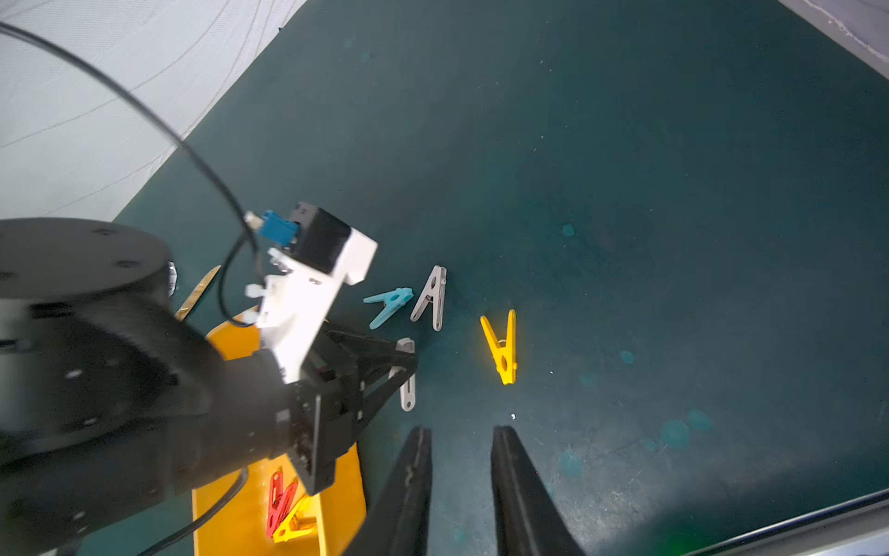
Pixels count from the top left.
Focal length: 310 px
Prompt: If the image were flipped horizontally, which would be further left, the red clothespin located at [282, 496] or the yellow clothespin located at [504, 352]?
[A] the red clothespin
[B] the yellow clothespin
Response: [B] the yellow clothespin

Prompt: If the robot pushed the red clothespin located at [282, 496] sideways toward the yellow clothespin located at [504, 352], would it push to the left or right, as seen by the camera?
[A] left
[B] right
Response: [B] right

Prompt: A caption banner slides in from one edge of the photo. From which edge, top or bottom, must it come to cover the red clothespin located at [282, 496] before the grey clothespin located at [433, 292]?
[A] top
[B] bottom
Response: [B] bottom

